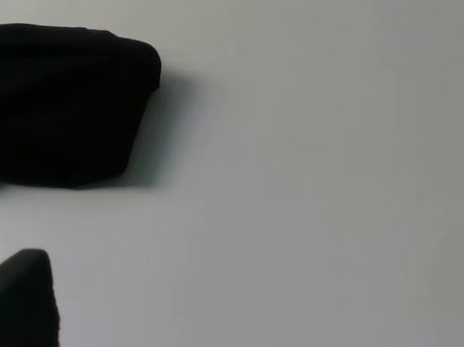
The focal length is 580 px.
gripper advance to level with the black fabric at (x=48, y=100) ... 345 millimetres
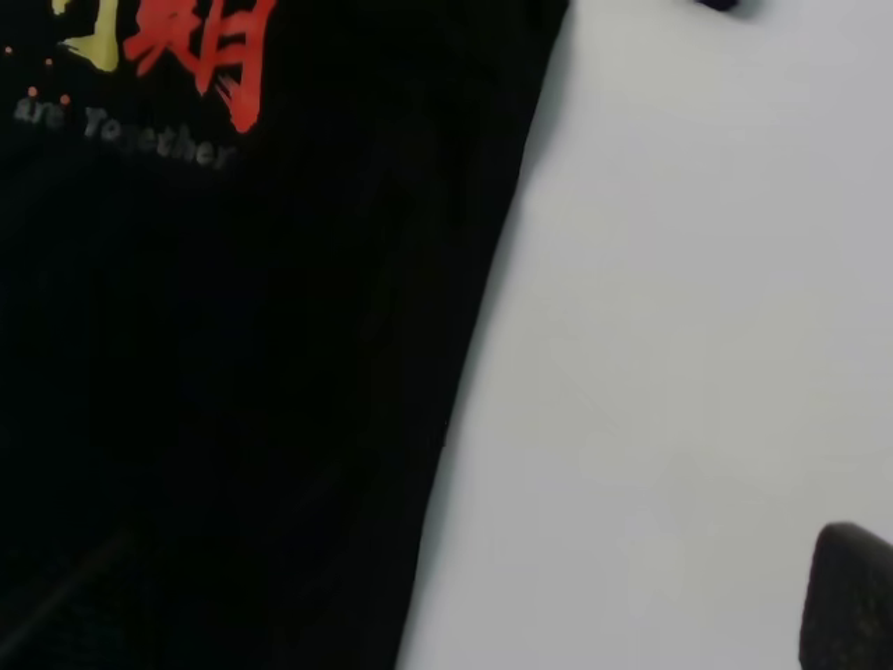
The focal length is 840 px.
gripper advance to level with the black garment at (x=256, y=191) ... 231 millimetres
